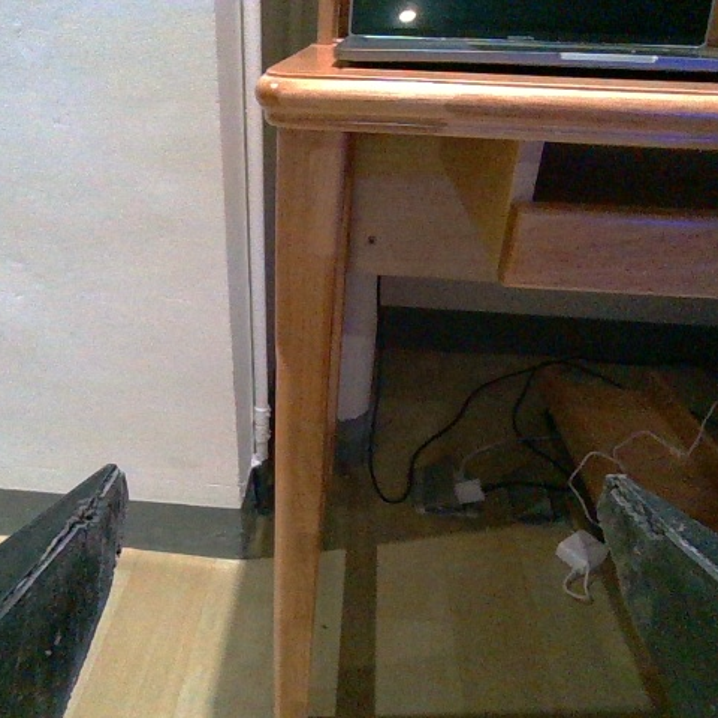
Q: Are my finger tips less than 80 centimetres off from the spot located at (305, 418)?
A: Yes.
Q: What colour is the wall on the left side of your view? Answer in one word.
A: White
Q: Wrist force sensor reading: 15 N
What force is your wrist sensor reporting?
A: My wrist force sensor reads 15 N.
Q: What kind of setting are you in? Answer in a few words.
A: Indoors, by a desk
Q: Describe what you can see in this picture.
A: A wooden desk with a laptop on top stands beside a wall, with cables and a white adapter on the floor beneath it, and two dark gripper fingers show at the lower edges.
